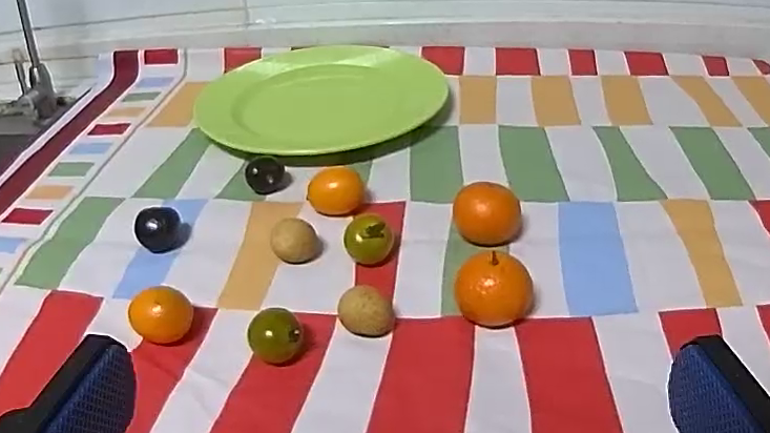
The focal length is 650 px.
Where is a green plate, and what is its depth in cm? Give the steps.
Pixel: (321, 111)
Edge pixels: (194, 114), (449, 88)
Span in the image = sqrt((449 - 194)^2 + (114 - 88)^2) = 256 px
Real span ≈ 21.8 cm
Distance = focal length * real span / span in the image = 650 * 21.8 / 256 = 55.4 cm
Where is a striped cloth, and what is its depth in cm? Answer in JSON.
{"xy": [606, 370], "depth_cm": 29.1}
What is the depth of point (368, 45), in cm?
66.1
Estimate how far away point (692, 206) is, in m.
0.408
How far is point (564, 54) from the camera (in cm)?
64.1
